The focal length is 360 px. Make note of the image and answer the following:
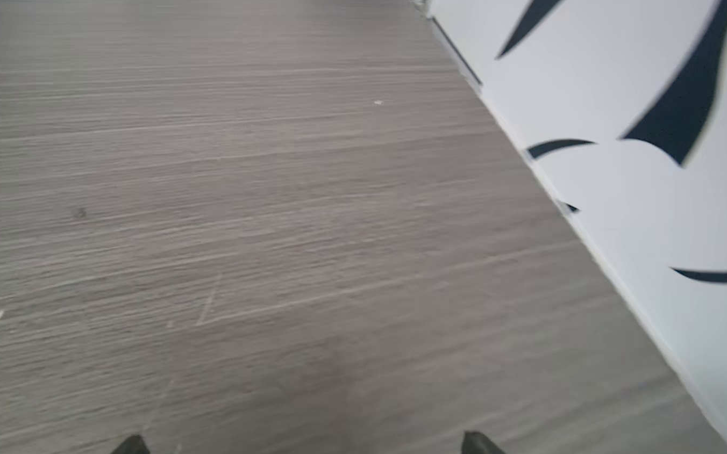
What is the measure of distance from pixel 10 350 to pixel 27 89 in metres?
0.165

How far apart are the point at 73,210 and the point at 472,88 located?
1.045 ft

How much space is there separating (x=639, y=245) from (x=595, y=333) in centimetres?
11.1

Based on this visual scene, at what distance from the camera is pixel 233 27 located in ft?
0.995

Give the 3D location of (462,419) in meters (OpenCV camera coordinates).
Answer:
(0.045, 0.085, 0.174)

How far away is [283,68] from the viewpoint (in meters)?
0.289

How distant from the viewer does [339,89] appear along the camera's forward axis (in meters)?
0.294

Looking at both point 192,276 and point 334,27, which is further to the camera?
point 334,27

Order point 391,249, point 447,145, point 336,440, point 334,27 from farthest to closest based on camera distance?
point 334,27 → point 447,145 → point 391,249 → point 336,440

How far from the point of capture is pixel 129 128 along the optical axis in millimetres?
210

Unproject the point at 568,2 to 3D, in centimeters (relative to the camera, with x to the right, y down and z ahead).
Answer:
(16.5, -17.3, 33.8)

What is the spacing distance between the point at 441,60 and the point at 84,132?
0.302 metres

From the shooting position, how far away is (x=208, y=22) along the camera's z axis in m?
0.298

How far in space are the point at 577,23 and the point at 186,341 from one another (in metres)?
0.370

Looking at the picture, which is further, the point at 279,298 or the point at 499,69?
the point at 499,69

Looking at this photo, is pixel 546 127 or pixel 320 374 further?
pixel 546 127

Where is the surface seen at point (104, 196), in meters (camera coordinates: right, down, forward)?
(-0.143, -0.016, 0.180)

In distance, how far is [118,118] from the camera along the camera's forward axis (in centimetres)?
21.1

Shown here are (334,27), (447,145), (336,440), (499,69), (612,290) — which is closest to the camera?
(336,440)

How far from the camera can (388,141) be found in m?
0.274

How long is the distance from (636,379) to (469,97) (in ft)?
0.736

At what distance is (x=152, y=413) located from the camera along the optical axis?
13.4 centimetres

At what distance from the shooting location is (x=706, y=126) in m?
0.267
